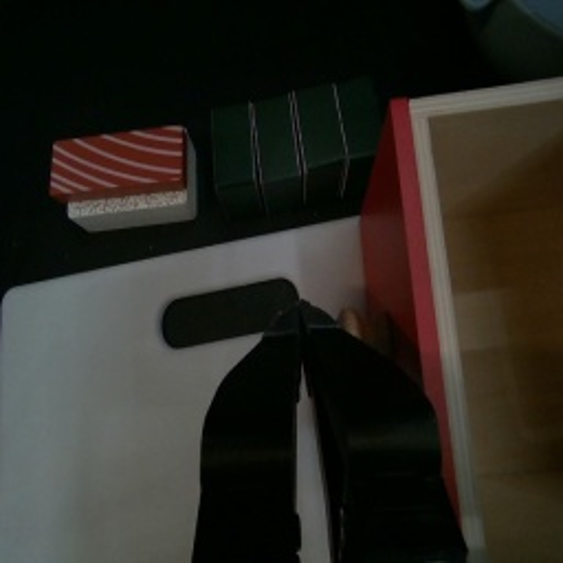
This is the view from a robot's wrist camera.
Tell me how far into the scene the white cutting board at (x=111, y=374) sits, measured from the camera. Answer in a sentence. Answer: From where the picture was taken, the white cutting board at (x=111, y=374) is about 18.6cm away.
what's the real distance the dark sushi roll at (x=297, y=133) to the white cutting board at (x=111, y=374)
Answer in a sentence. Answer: The white cutting board at (x=111, y=374) lies at a distance from the dark sushi roll at (x=297, y=133) of about 13.8cm.
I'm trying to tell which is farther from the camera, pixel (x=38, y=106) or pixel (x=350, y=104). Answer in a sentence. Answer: Of pixel (x=38, y=106) and pixel (x=350, y=104), the camera is farther from pixel (x=38, y=106).
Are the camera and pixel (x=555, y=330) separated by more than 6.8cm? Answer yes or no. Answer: Yes.
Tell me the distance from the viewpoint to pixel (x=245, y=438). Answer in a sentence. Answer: From the lens, pixel (x=245, y=438) is about 7.2cm away.
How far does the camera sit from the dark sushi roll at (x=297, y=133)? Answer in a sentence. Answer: In this image, the depth of the dark sushi roll at (x=297, y=133) is roughly 17.1cm.
